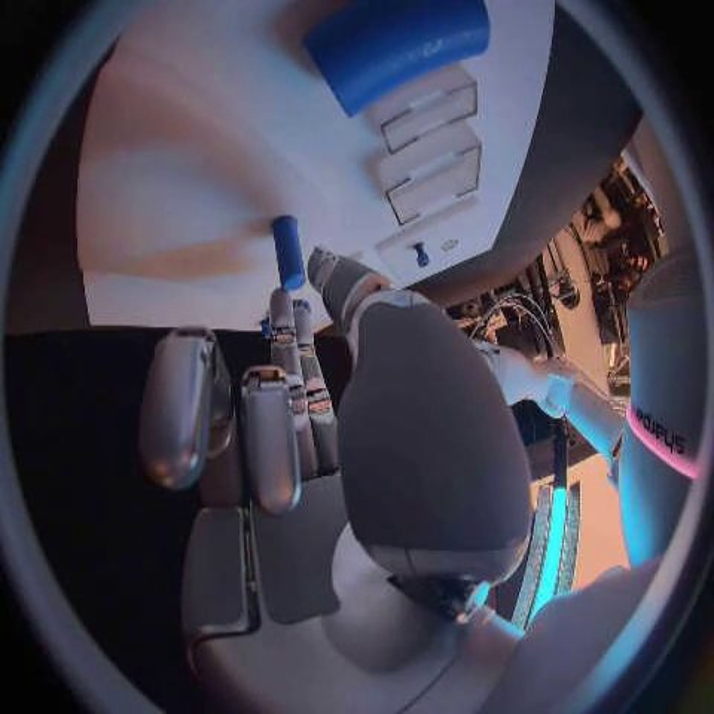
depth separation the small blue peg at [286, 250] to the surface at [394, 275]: 16 centimeters
